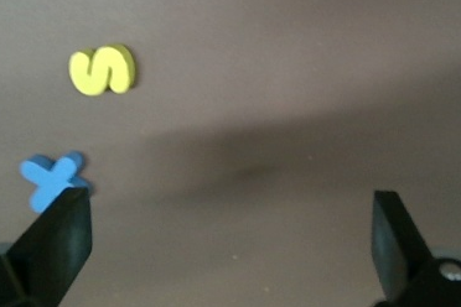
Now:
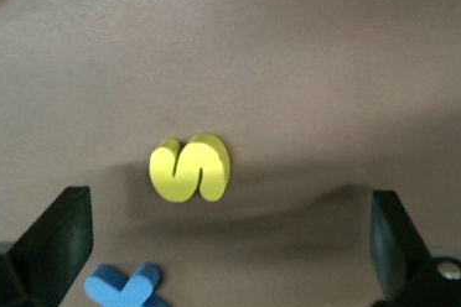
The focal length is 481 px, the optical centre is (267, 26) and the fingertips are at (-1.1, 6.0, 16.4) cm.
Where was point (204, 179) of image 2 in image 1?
[113, 76]
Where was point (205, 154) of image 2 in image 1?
[113, 56]
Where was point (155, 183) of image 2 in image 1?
[74, 80]
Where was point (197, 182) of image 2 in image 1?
[107, 78]
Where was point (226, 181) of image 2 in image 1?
[131, 78]
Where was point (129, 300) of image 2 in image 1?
[57, 178]
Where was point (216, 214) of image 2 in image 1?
[125, 107]
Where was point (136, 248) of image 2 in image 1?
[60, 135]
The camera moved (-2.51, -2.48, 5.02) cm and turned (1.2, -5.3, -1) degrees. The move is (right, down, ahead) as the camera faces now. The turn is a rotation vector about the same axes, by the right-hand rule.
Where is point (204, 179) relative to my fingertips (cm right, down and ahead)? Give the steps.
Match in image 1: (113, 76)
Lens distortion: small
Without the rotation = (113, 76) rotated by (-1.2, 5.3, 1) degrees = (160, 83)
Shift in y = 83 − 179 = -96 px
Pixels from centre = 83 − 26 = 57 px
Depth = (focal length × move down − pixels from centre × move ahead) ÷ shift = (481 × (-2.48) − 57 × 5.02) ÷ (-96) = (-1192.88 − 286.14) ÷ (-96) = -1479.02 ÷ (-96) = 15.4 cm
Right of the camera = (x − centre x) × depth ÷ focal length = (204 − 267) × 15.4 ÷ 481 = -2.0 cm
Down from the camera = (y − centre y) × depth ÷ focal length = (179 − 26) × 15.4 ÷ 481 = 4.9 cm
Offset = (right, down, depth) − fingertips = (-2.0, 4.9, 15.4) − (-1.1, 6.0, 16.4) = (-0.9, -1.1, -1.0) cm
Would closing now pinch that exact spot? maybe
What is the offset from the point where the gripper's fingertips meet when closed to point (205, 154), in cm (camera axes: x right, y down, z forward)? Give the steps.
Match in image 1: (113, 56)
Lens distortion: small
Without the rotation = (113, 56) rotated by (-1.2, 5.3, 1) degrees = (160, 63)
Shift in y = 63 − 154 = -91 px
Pixels from centre = 63 − 26 = 37 px
Depth = (focal length × move down − pixels from centre × move ahead) ÷ shift = (481 × (-2.48) − 37 × 5.02) ÷ (-91) = (-1192.88 − 185.74) ÷ (-91) = -1378.62 ÷ (-91) = 15.1 cm
Right of the camera = (x − centre x) × depth ÷ focal length = (205 − 267) × 15.1 ÷ 481 = -1.9 cm
Down from the camera = (y − centre y) × depth ÷ focal length = (154 − 26) × 15.1 ÷ 481 = 4.0 cm
Offset = (right, down, depth) − fingertips = (-1.9, 4.0, 15.1) − (-1.1, 6.0, 16.4) = (-0.8, -2.0, -1.3) cm
Would closing now pinch that exact spot? no
